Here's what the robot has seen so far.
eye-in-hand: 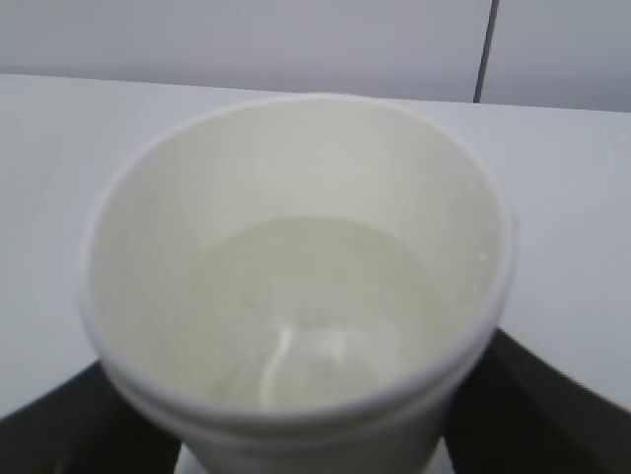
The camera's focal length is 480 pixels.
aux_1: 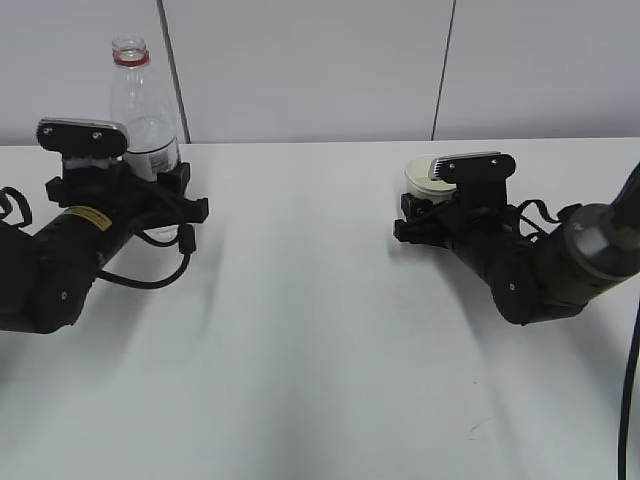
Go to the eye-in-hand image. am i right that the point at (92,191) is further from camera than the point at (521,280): yes
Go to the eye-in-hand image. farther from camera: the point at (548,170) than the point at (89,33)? no
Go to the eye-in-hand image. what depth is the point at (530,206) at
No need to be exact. 216 millimetres
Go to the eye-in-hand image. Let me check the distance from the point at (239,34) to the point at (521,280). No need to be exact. 220 millimetres
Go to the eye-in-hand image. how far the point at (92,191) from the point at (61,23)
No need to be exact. 150 millimetres
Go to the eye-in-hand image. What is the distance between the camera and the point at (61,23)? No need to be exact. 318 millimetres
